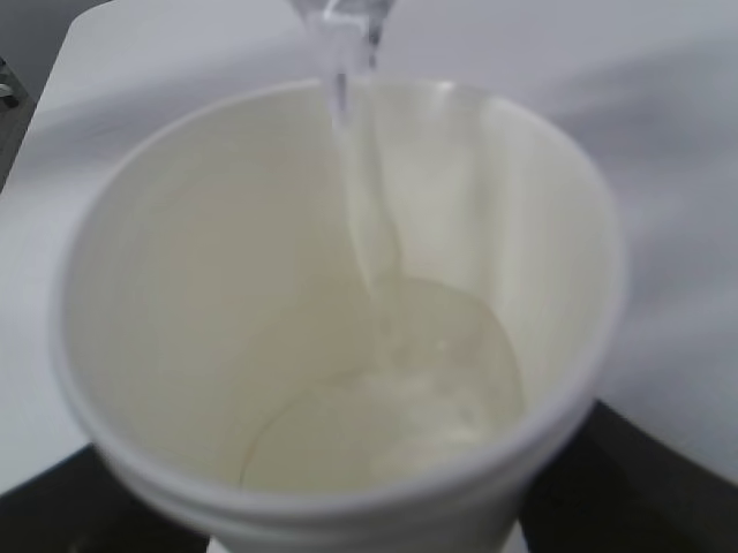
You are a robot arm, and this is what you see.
Query: Let me know the depth of the point at (x=170, y=111).
Result: 409 millimeters
Query: Let me know the depth of the point at (x=263, y=29).
Result: 468 millimeters
Query: Checking: how far is the point at (x=721, y=410) from the point at (x=55, y=130)?
Result: 450 millimeters
